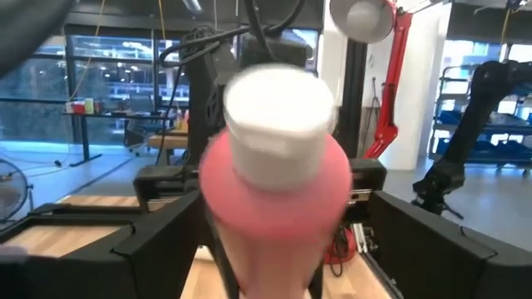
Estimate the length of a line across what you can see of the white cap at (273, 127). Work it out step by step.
True size ≈ 2.6 cm
Endpoints: (228, 127), (333, 127)
Size in the image = 333 - 228 = 105 px
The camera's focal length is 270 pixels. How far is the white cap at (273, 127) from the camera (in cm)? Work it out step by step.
Distance from the camera = focal length × true size / size in the image = 270 × 2.6 / 105 = 6.7 cm
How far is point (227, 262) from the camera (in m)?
0.14
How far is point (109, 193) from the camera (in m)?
2.85
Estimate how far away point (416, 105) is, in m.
4.11
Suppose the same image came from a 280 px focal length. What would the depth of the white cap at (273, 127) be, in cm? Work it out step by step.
Distance from the camera = focal length × true size / size in the image = 280 × 2.6 / 105 = 6.9 cm
